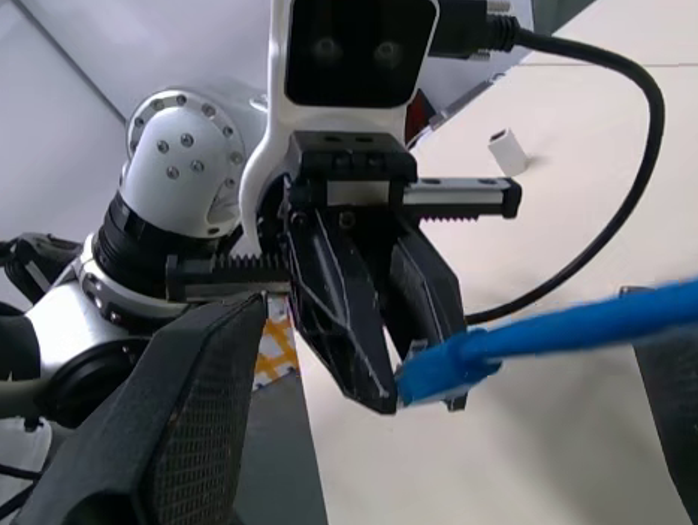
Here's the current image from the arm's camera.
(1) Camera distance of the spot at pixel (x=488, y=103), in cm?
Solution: 69 cm.
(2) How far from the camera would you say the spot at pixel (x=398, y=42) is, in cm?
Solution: 16 cm.
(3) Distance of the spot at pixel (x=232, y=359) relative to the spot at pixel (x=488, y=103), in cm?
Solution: 66 cm.
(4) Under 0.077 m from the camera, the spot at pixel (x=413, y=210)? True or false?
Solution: False.
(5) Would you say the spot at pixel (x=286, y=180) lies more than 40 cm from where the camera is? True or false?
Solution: False.
